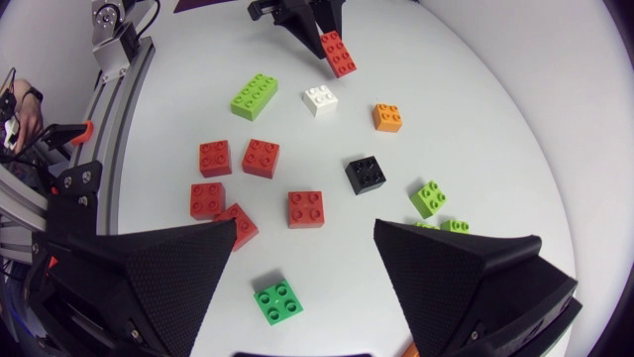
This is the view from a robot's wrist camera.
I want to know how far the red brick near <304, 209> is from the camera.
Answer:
approx. 0.20 m
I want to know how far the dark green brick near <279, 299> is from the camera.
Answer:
approx. 0.16 m
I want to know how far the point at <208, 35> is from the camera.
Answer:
approx. 0.35 m
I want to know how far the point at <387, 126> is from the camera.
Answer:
approx. 0.27 m
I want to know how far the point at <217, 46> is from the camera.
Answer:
approx. 0.33 m
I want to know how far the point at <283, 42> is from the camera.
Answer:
approx. 0.36 m
